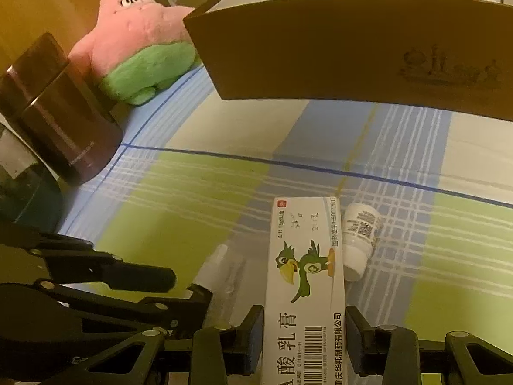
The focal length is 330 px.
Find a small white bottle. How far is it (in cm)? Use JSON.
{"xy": [361, 238], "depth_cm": 20.3}
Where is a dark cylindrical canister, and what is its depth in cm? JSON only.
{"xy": [56, 107], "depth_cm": 27.5}
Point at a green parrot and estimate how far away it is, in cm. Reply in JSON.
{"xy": [304, 290], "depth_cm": 14.0}
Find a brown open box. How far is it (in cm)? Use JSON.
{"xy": [374, 50], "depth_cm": 25.2}
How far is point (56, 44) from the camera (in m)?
0.252
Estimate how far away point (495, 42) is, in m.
0.197
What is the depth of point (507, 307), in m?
0.181
